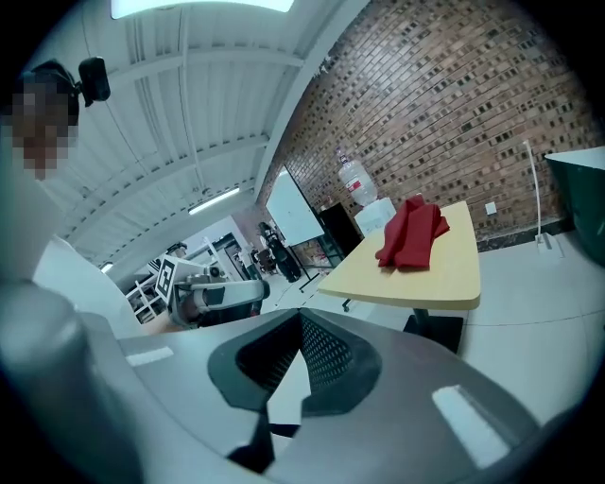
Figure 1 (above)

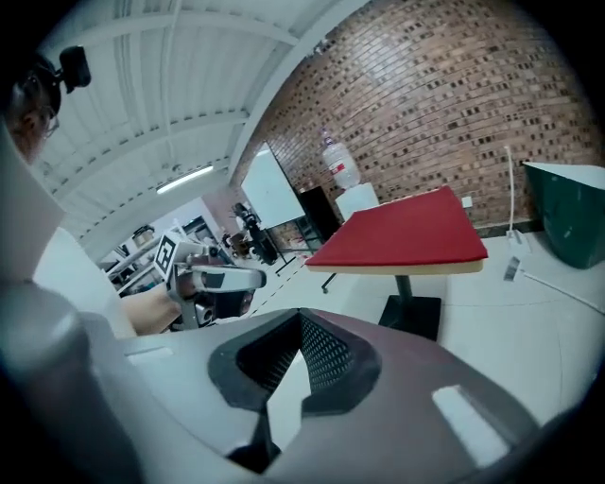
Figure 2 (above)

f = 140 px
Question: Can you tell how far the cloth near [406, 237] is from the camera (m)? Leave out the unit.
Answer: 0.406

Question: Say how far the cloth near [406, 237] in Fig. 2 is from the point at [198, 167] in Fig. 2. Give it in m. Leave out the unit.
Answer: 4.111

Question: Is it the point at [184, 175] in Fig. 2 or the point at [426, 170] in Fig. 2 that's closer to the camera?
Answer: point at [426, 170] in Fig. 2

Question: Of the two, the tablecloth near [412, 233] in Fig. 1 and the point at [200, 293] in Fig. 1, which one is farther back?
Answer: tablecloth near [412, 233] in Fig. 1

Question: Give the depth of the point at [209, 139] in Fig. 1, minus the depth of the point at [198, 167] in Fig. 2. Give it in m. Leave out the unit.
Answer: -1.113

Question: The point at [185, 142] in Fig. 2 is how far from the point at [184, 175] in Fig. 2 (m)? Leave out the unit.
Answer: 0.597

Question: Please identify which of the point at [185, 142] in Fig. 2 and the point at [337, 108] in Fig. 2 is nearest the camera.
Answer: point at [337, 108] in Fig. 2

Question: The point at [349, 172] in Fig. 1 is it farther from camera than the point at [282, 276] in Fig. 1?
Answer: nope

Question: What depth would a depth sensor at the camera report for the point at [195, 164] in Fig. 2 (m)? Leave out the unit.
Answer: 2.640

